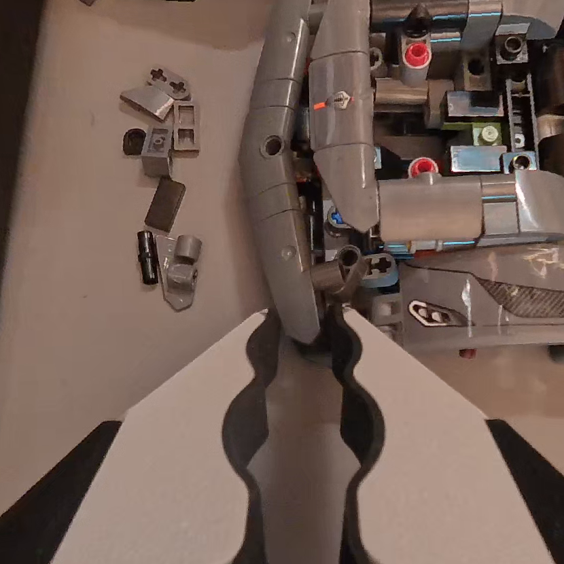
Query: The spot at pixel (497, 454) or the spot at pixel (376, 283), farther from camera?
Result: The spot at pixel (376, 283).
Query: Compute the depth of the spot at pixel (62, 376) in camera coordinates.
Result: 16.7 cm.
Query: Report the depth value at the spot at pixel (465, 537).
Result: 6.8 cm.
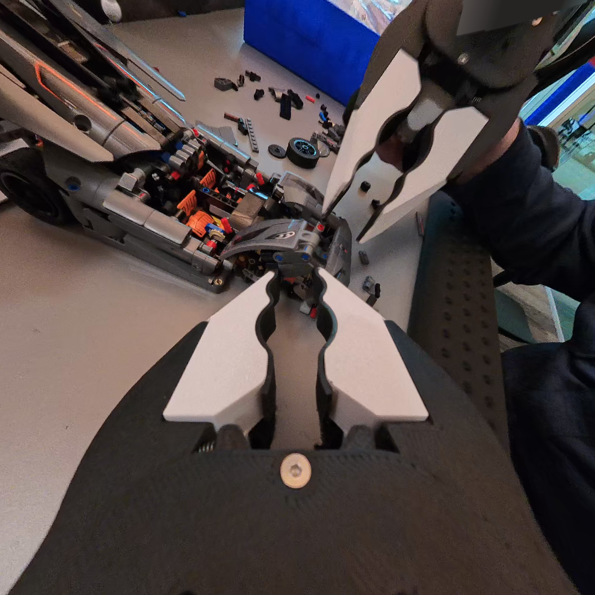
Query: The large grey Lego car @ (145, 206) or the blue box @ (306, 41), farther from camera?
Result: The blue box.
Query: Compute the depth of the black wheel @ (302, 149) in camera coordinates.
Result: 31.7 cm.
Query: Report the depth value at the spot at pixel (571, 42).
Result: 124.5 cm.
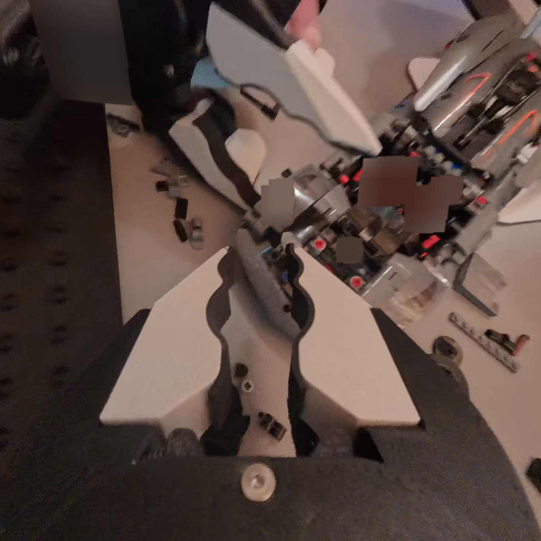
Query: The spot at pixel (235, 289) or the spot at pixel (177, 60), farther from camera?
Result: The spot at pixel (235, 289).
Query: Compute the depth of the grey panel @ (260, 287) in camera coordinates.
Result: 18.8 cm.
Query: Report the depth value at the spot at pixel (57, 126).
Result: 19.2 cm.
